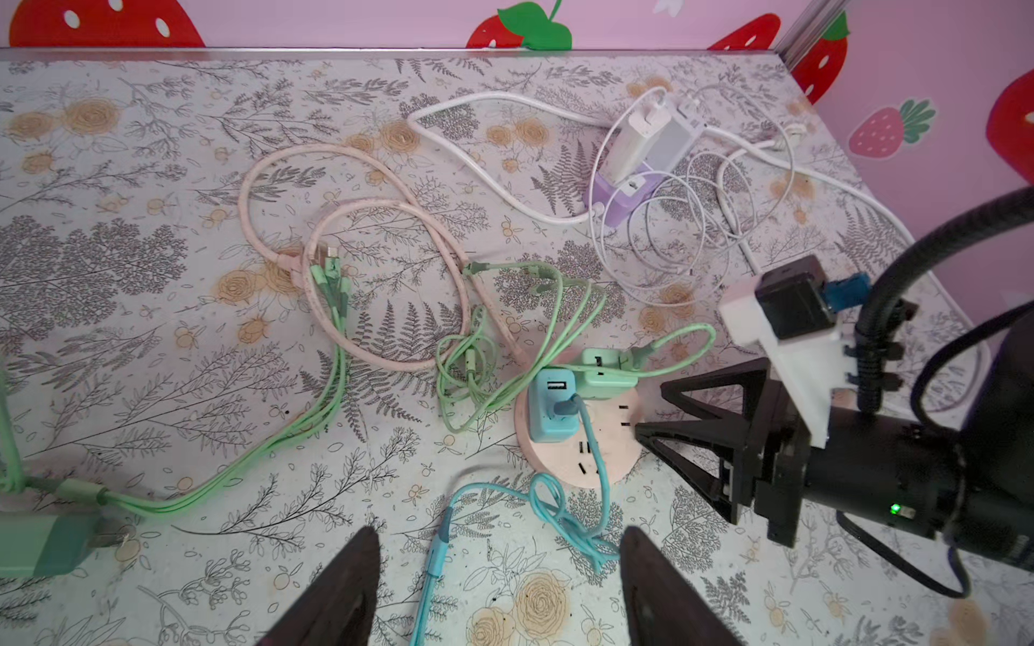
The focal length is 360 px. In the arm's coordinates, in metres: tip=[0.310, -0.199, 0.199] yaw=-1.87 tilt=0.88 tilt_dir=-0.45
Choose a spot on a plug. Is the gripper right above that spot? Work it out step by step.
Plug: pixel (551, 427)
Spot straight below the gripper: (452, 518)
Error right in the image: about 0.054 m
Error up in the image: about 0.050 m
Image right, in the arm's axes = (cos(yaw), sin(yaw)) = (cos(-1.87), sin(-1.87)) = (-0.295, -0.956)
Image up, in the arm's axes = (-sin(yaw), cos(yaw)) = (0.956, -0.295)
Move = error right * image right + error up * image up = 0.054 * (-0.295, -0.956) + 0.050 * (0.956, -0.295) = (0.032, -0.066) m
Goal = tip + move = (0.310, -0.199) + (0.032, -0.066) = (0.342, -0.265) m
Length of the move = sqrt(0.032^2 + (-0.066)^2) = 0.073 m
Lined up (within 0.02 m)? 0.073 >= 0.02, so no
